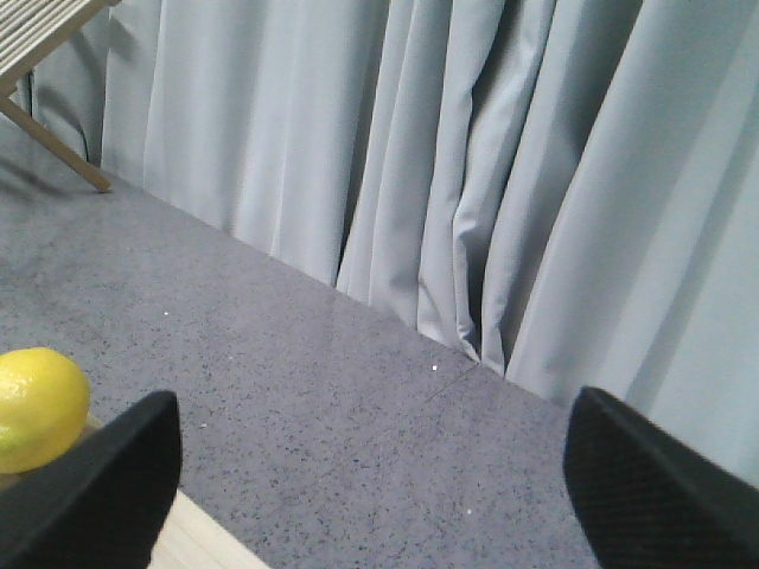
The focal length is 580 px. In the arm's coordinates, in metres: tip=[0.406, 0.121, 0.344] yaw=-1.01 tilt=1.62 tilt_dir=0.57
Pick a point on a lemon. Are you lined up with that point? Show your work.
Lemon: pixel (43, 385)
Spot straight below the gripper: below the image
Offset right in the image ≈ -0.166 m
Offset up in the image ≈ 0.183 m
Image right, in the arm's axes = (cos(yaw), sin(yaw)) = (cos(-1.01), sin(-1.01)) = (0.532, -0.847)
Image up, in the arm's axes = (-sin(yaw), cos(yaw)) = (0.847, 0.532)
Move = offset right * image right + offset up * image up = -0.166 * (0.532, -0.847) + 0.183 * (0.847, 0.532) = (0.067, 0.238) m
Target = tip + move = (0.406, 0.121) + (0.067, 0.238) = (0.473, 0.359) m
Length of the move = sqrt(0.067^2 + 0.238^2) = 0.247 m
Lined up (within 0.02 m)? 0.247 >= 0.02, so no
